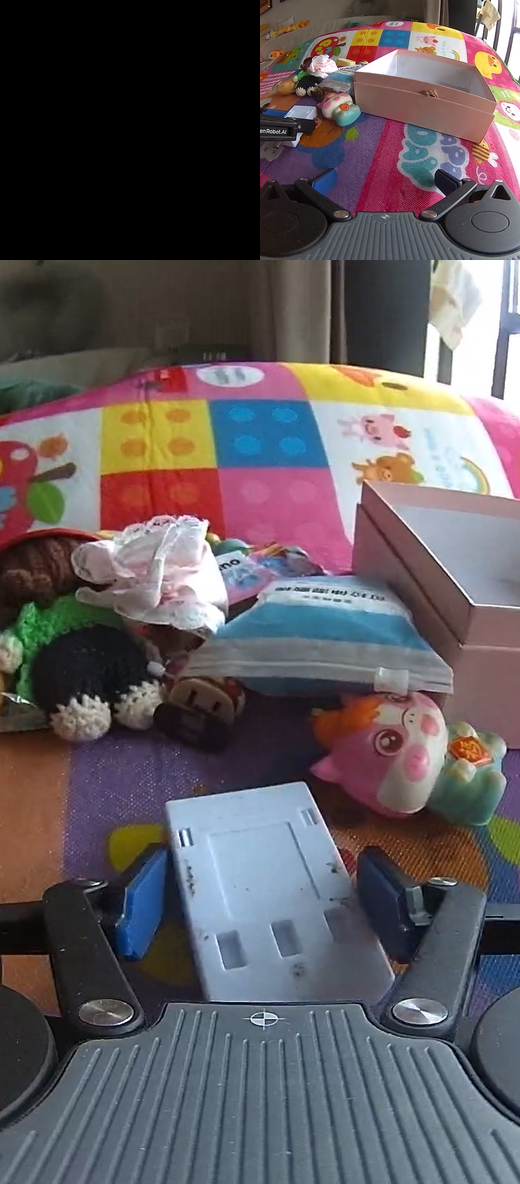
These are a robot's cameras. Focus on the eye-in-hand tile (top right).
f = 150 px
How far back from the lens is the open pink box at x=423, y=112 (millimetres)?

190mm

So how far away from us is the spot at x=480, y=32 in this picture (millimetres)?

2436mm

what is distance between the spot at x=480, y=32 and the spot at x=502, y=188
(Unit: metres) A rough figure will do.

3.90m

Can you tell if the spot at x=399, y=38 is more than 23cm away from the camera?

yes

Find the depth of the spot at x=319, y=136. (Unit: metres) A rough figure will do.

0.19m

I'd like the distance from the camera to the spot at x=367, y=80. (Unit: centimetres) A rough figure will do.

19cm

